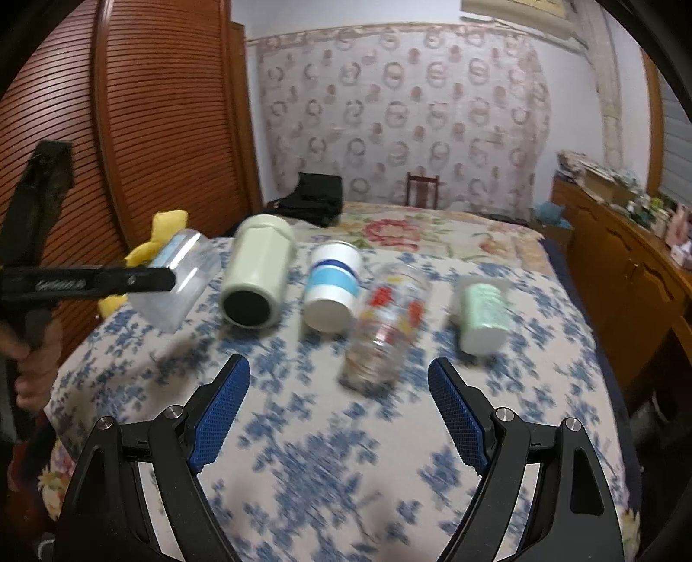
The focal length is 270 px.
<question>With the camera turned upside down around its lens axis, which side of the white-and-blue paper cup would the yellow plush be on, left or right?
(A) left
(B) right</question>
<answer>B</answer>
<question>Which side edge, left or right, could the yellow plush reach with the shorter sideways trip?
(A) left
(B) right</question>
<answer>A</answer>
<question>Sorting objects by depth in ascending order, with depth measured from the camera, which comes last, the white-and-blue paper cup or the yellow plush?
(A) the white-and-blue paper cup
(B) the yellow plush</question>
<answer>B</answer>
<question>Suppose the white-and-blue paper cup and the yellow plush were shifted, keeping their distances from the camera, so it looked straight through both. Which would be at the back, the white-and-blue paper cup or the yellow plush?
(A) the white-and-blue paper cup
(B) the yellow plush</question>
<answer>B</answer>
